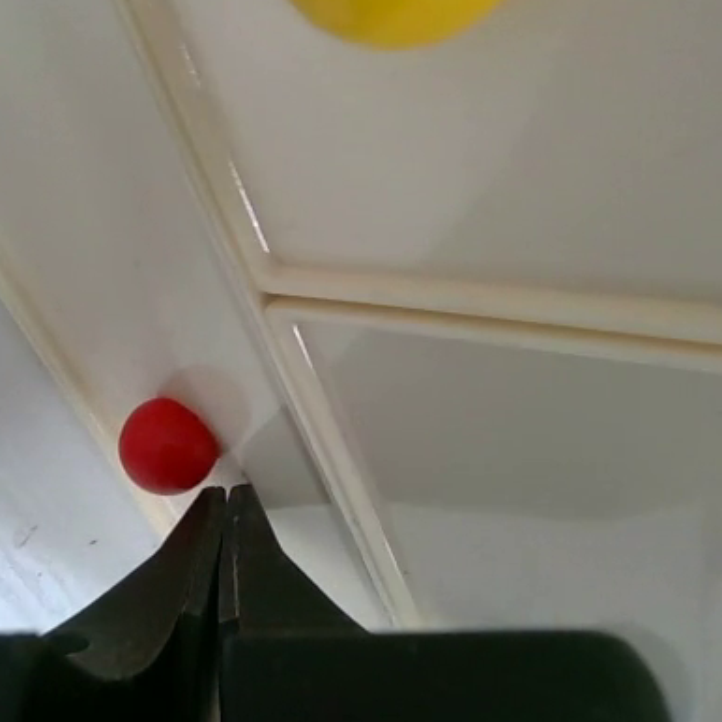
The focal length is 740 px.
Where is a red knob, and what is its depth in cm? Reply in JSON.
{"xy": [167, 446], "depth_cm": 13.9}
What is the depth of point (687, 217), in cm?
5.5
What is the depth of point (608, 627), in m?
0.096
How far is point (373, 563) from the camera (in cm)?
12.7
